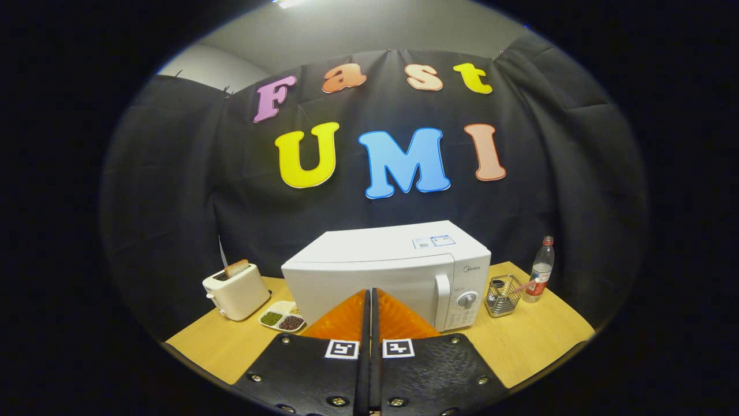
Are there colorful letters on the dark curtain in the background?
Yes, there are colorful letters on the dark curtain.
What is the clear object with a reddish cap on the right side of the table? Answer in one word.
Bottle
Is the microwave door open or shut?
The microwave door is shut.
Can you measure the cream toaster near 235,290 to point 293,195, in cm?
50.2
